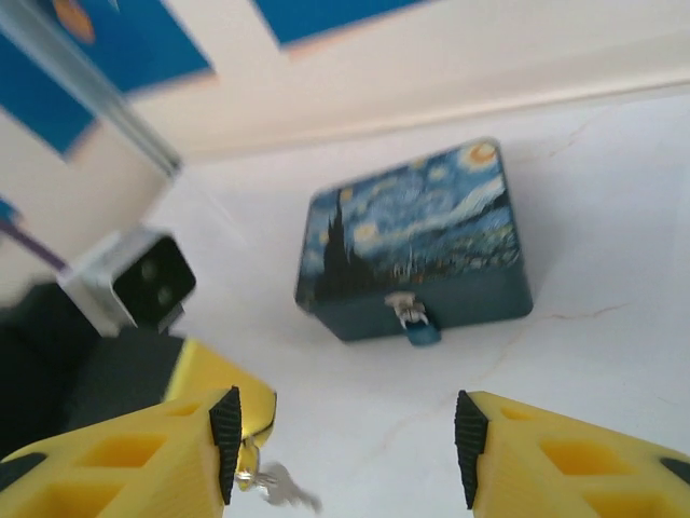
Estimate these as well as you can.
right shift needed to reach the padlock at (419, 334)? Write 1 for yes and 0 for no.

1

can u tell if the glossy painted box at (415, 243) is left or right of gripper
Reply in plain English.

With respect to the fingers, the glossy painted box at (415, 243) is located on the right.

Distance of the padlock at (419, 334) from the lens? Reply in plain English.

The z-distance from the camera to the padlock at (419, 334) is 33.3 cm.

If the gripper moves 30 cm in the direction it points, is it still short of the glossy painted box at (415, 243), or not? Write 1 for yes and 0 for no.

0

